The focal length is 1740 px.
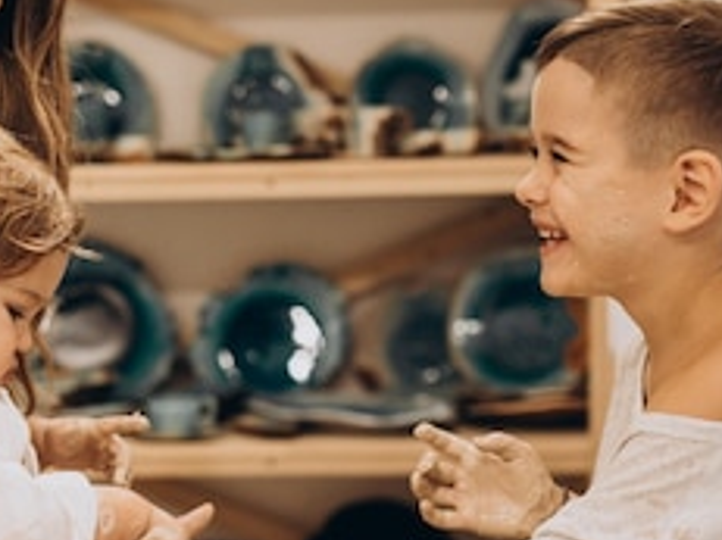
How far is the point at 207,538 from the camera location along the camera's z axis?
3398 millimetres

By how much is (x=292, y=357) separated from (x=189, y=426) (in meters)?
0.37

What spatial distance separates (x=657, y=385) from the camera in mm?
1546

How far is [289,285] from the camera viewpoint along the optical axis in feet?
10.8

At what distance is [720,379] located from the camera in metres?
1.46

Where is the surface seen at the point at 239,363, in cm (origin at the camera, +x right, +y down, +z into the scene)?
(-23, 18, 330)

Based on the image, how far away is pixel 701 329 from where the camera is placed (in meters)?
1.53

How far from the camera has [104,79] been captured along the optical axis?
130 inches

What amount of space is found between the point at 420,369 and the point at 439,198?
0.34 metres

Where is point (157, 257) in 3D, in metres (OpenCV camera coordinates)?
(-0.40, -0.02, 3.43)

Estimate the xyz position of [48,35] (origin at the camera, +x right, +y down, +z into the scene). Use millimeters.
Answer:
(-332, -249, 1842)

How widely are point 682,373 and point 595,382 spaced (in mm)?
1367

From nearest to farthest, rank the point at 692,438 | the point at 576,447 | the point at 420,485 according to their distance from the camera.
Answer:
the point at 692,438 < the point at 420,485 < the point at 576,447

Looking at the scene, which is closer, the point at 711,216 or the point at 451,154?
the point at 711,216

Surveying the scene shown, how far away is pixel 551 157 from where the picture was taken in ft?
5.18

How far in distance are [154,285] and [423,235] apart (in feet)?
1.73

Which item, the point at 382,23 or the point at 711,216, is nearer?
the point at 711,216

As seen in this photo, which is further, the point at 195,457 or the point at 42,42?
the point at 195,457

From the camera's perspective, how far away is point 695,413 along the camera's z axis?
4.76 feet

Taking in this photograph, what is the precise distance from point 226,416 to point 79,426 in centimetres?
136

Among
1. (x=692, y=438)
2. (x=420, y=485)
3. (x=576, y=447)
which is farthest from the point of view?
(x=576, y=447)

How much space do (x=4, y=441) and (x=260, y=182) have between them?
1520 mm

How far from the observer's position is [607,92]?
1.55 metres
